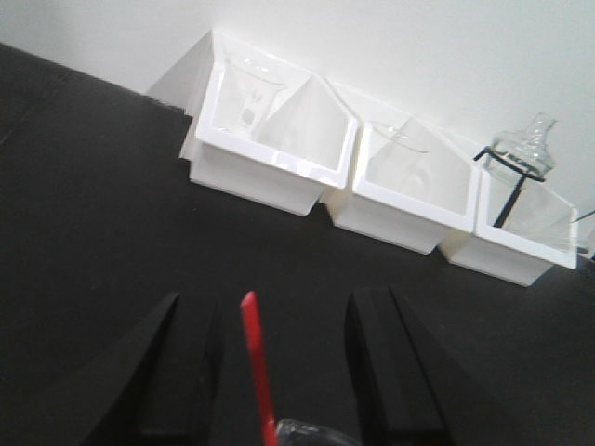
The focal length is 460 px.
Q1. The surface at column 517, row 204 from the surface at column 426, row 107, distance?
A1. 187 mm

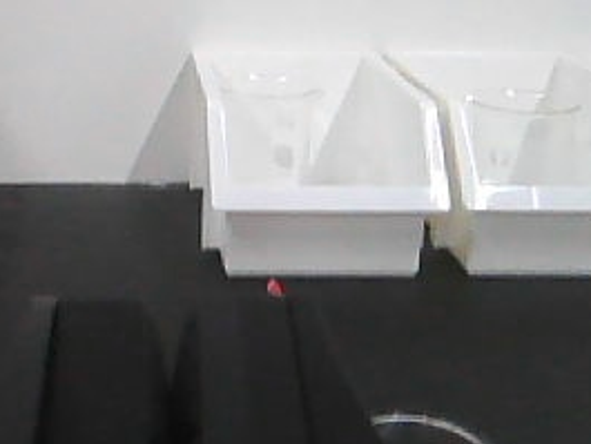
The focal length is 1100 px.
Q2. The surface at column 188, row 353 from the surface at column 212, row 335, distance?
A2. 3 mm

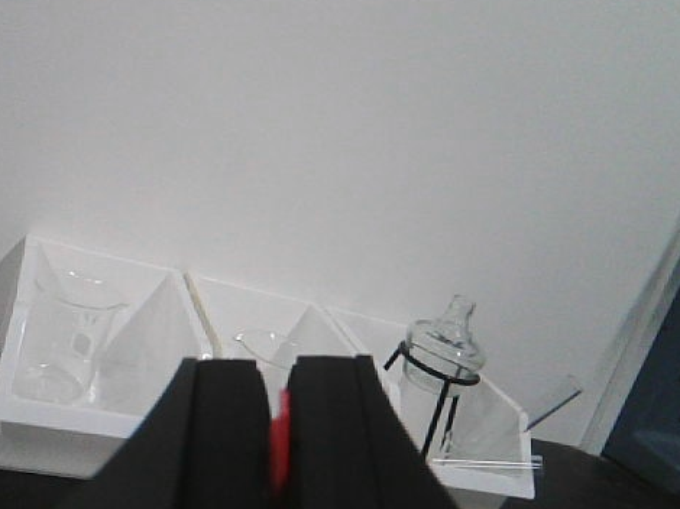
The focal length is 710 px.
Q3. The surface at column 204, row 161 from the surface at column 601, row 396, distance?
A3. 635 mm

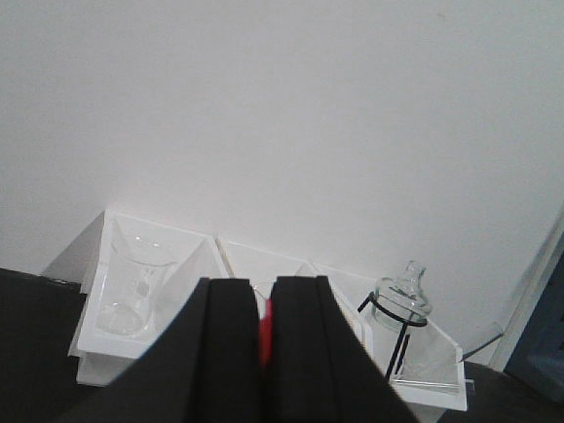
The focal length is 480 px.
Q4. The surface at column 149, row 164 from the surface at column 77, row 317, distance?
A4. 210 mm

